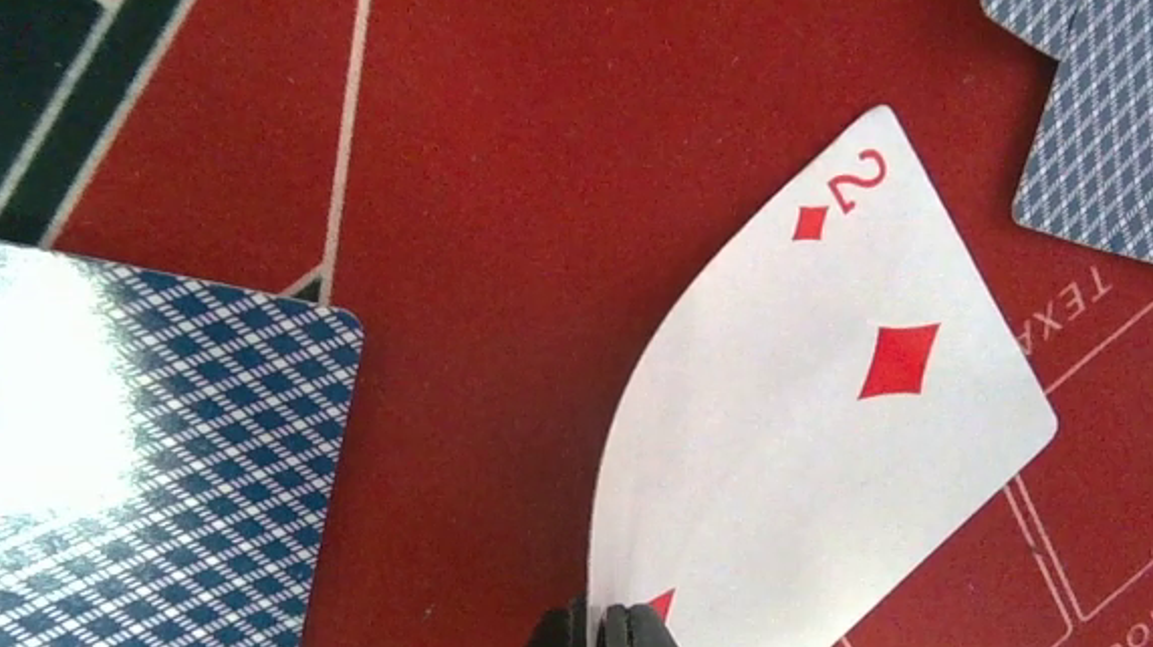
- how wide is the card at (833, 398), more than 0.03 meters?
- Yes
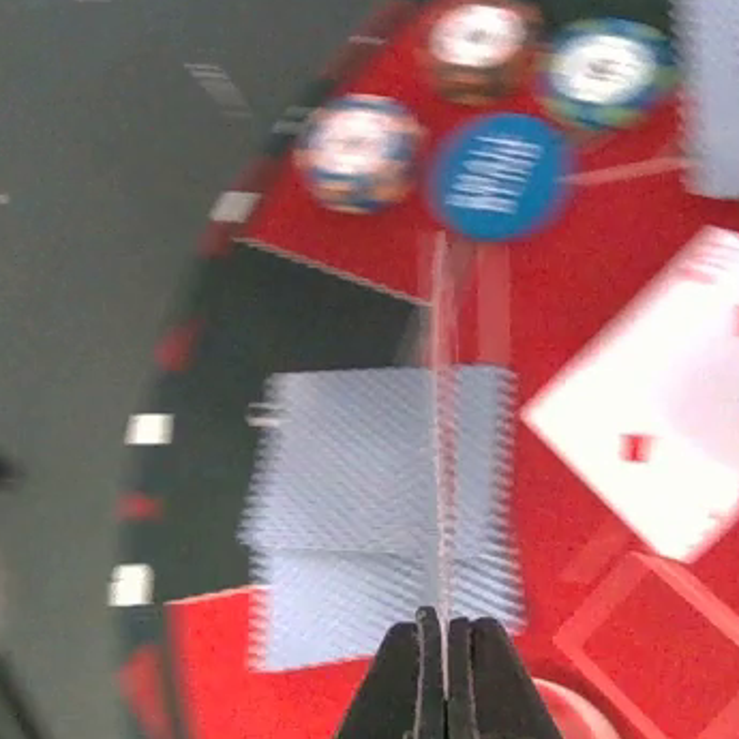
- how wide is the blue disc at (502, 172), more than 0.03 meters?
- Yes
